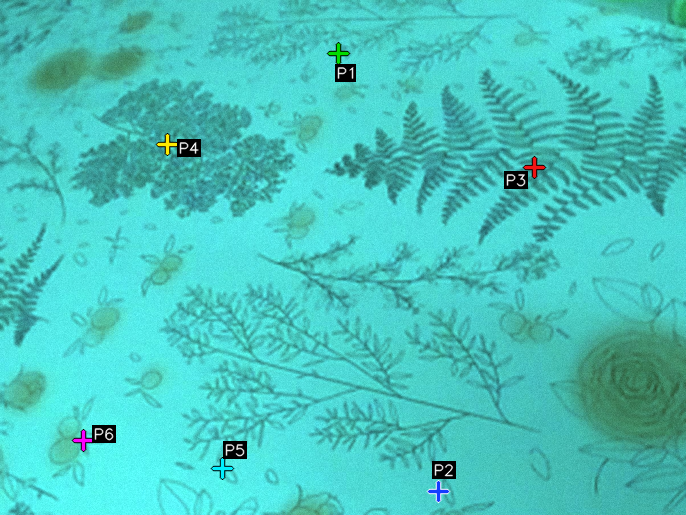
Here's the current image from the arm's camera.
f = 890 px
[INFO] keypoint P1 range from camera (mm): 454
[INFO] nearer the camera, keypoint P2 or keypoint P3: keypoint P2
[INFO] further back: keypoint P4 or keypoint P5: keypoint P4
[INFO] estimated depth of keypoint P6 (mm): 344
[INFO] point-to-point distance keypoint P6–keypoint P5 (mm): 61
